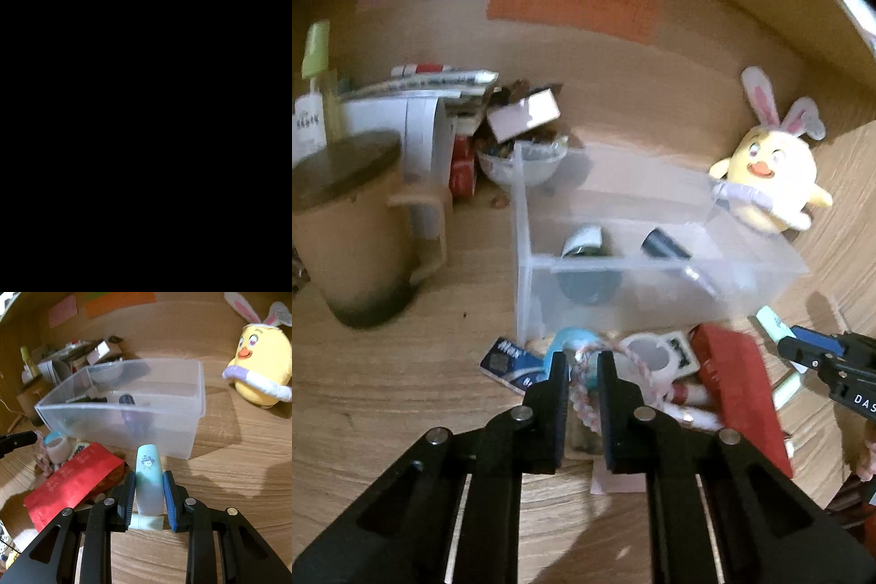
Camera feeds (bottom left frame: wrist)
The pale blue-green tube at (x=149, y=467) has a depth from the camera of 12.3 cm.
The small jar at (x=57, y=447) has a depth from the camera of 16.2 cm.
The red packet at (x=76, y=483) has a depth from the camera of 12.7 cm.
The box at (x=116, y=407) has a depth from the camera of 13.2 cm.
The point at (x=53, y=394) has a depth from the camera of 21.3 cm.
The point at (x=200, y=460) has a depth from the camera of 16.1 cm.
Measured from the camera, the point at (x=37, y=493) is 11.3 cm away.
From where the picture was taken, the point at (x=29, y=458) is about 21.1 cm away.
